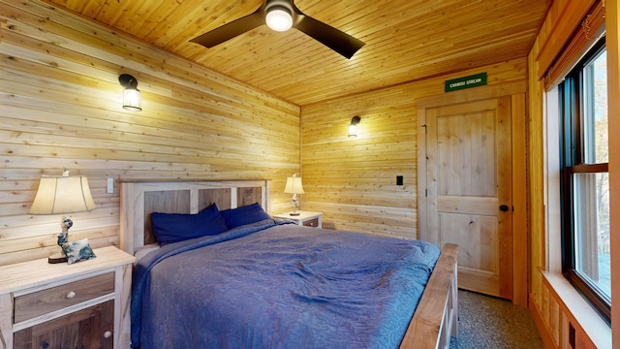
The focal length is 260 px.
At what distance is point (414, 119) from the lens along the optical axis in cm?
330

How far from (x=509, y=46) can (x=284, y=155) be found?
2.93 metres

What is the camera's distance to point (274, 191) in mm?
3865

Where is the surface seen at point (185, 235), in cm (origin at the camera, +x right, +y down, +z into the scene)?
(-109, 53, 228)

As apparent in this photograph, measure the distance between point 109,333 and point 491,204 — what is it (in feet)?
11.6

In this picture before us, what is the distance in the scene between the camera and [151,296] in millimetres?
1649

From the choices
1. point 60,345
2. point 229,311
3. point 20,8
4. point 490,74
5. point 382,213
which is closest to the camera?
point 229,311

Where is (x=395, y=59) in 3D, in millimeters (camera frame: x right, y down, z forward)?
(905, -1212, 2738)

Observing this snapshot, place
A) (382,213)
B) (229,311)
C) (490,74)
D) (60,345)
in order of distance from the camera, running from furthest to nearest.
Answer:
(382,213), (490,74), (60,345), (229,311)

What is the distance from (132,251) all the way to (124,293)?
0.54 metres

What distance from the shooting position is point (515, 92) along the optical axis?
2.67 metres

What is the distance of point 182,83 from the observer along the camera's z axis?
2725mm

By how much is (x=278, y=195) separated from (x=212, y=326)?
2756 mm

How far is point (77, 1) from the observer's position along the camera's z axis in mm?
1893

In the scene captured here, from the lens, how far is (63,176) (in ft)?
5.55

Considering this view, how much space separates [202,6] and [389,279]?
2258mm

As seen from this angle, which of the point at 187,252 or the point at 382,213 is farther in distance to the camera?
the point at 382,213

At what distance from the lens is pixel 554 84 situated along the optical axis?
1.93m

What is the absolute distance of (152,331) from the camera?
1612mm

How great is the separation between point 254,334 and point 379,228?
9.09ft

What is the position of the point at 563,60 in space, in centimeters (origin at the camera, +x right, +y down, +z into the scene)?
(166, -75, 170)

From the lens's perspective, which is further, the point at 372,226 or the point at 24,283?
the point at 372,226

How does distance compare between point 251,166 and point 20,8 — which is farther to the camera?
point 251,166
